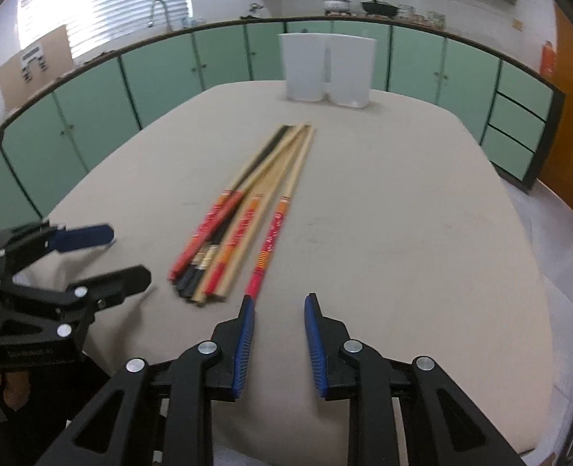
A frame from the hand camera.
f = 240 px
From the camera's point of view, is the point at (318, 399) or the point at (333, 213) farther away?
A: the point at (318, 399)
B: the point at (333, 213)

B

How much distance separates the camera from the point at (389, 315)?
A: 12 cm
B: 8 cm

A

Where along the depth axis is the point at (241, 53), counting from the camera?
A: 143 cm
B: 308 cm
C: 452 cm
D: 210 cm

A

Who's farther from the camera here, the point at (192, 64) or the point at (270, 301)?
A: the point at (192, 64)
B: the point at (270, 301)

A

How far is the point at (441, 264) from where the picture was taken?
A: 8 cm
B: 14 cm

B

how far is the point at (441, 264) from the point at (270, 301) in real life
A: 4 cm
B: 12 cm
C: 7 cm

B

